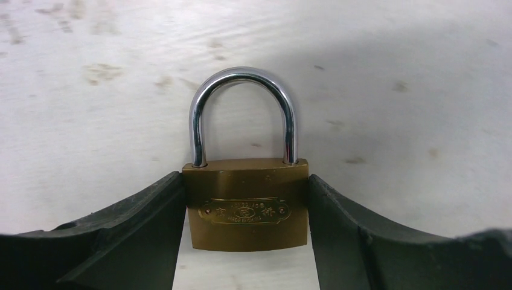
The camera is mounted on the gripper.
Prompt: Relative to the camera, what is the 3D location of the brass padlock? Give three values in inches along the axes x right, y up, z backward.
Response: -0.2, -0.9, -5.4

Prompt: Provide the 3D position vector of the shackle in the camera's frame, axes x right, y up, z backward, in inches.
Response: -0.2, 1.5, -5.3

